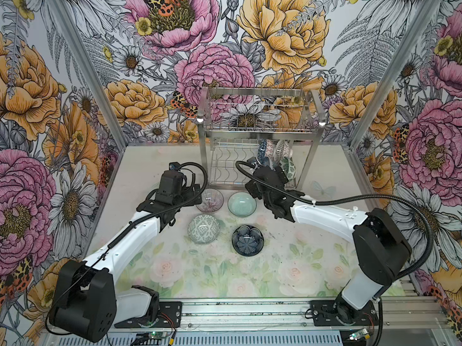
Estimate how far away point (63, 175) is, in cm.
81.5
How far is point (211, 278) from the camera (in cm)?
82.3
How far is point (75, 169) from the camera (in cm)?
88.1
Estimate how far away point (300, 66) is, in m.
0.968
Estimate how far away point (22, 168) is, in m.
0.653
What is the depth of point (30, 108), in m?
0.679
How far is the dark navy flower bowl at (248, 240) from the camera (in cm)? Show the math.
Actual size ≈ 11.2 cm
Opposite edges: (236, 229), (259, 251)
Size in pixels = √((259 - 236)² + (251 - 229)²) = 32 px
Focal length ≈ 240 px
Depth = focal length · actual size / size in pixels = 240 · 11.2 / 32 = 84.0 cm
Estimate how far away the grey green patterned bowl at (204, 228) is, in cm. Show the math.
Actual size ≈ 11.0 cm
Opposite edges: (204, 213), (204, 244)
Size in pixels = 244 - 213 = 31 px
Depth = focal length · actual size / size in pixels = 240 · 11.0 / 31 = 85.2 cm
